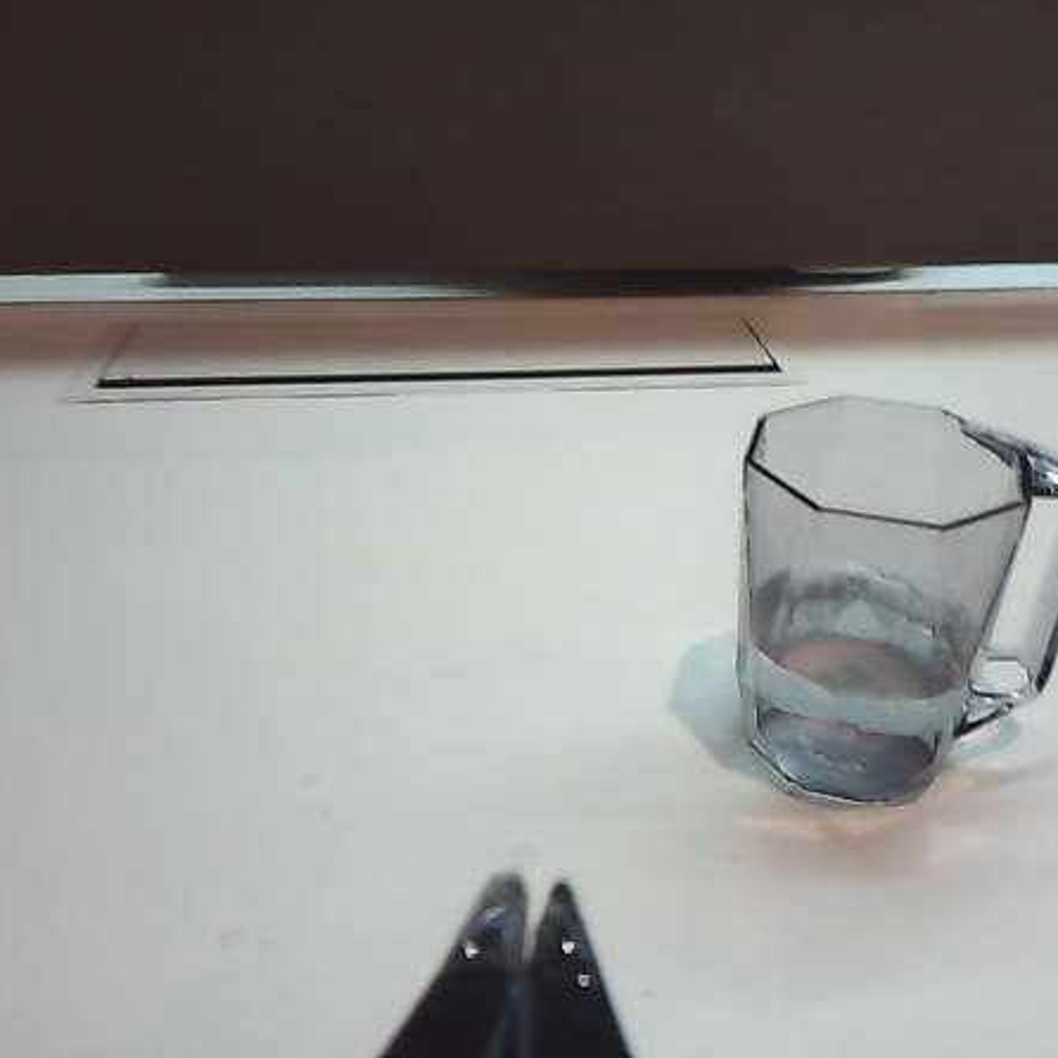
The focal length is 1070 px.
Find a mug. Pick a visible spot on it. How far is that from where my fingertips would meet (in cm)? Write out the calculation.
Where the fingertips would meet: pixel (534, 923), depth ≈ 9.5 cm
Mug: pixel (921, 542), depth ≈ 27.4 cm
Ahead = object depth − fingertip depth = 27.4 − 9.5 = 17.9 cm
Right of the fingertips ≈ 8.1 cm
Down from the fingertips ≈ -2.5 cm
Total distance = √(ahead² + right² + down²) = √(17.9² + 8.1² + (-2.5)²) = 19.8 cm
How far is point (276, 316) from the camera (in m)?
0.69
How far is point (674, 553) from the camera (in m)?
0.46
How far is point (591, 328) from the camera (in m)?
0.69
